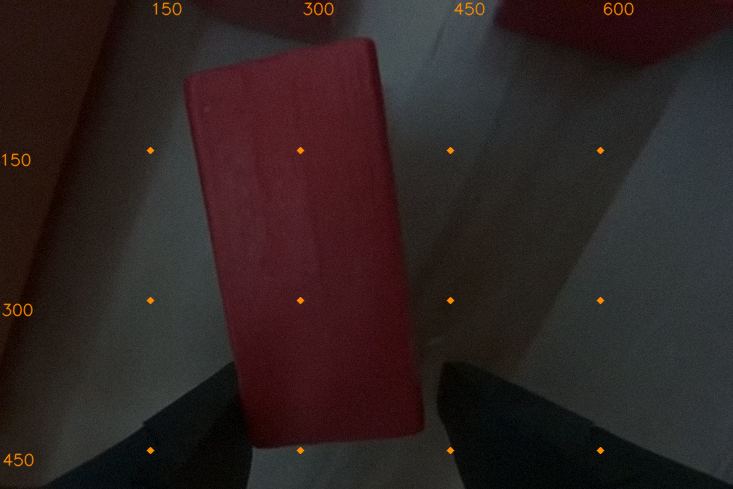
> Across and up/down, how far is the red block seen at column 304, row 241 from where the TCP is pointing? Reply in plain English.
Slide 1.0 centimeters to the left and 3.6 centimeters up.
